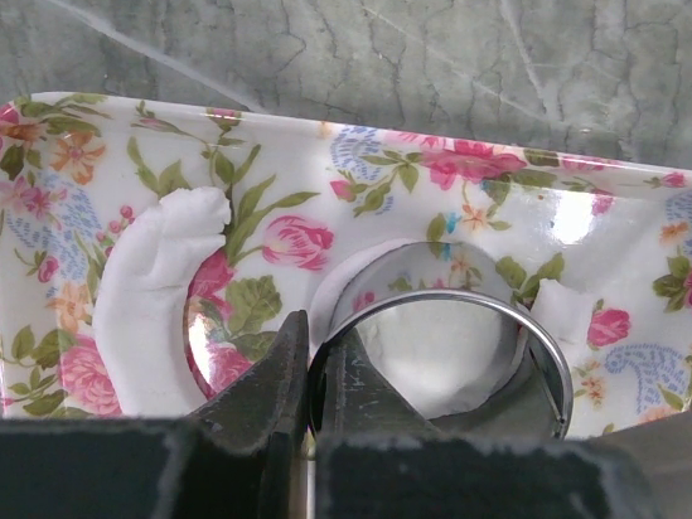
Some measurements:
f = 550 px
1. How far does point [632, 4] lie from the point of view of this shot, in millimeters? Number only.
129
2. Which is at a greater distance from the camera, point [74, 517] or point [256, 295]?
point [256, 295]
3. Estimate the distance between the camera and point [605, 184]. I need it in millimeters. Number only.
137
4. Can you tell me which is farther away, point [432, 258] or point [185, 499]?
point [432, 258]
5. Estimate depth: point [337, 204]. I need it in millimeters. Number only.
147
6. Estimate how far point [256, 295] lies from point [432, 258] in the physical scene. I need it in millimeters. Number only.
52
